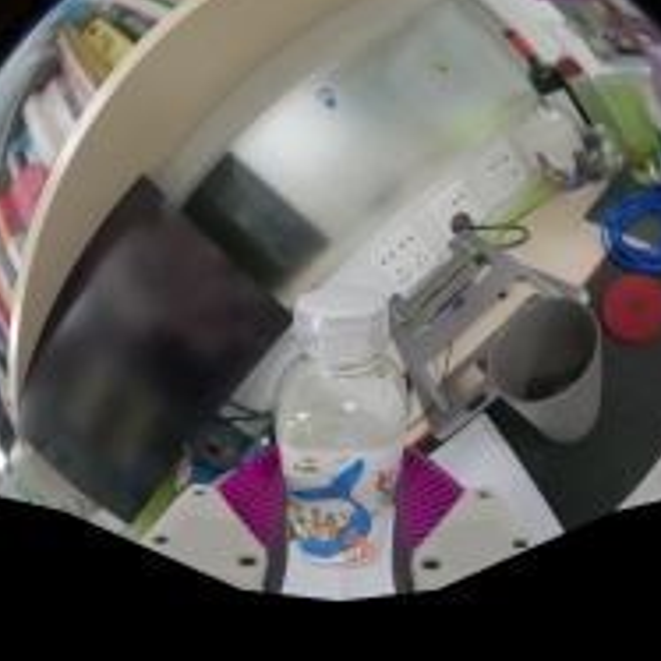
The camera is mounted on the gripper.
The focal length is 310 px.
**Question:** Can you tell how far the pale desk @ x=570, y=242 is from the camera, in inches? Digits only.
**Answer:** 12.0

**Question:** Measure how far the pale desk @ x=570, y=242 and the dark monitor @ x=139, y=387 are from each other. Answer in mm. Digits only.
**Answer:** 654

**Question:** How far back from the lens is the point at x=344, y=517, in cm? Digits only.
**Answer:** 11.0

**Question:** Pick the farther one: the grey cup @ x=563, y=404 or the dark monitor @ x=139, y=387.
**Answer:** dark monitor

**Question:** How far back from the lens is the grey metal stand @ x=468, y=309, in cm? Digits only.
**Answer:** 33.8

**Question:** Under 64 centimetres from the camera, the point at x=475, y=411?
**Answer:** yep

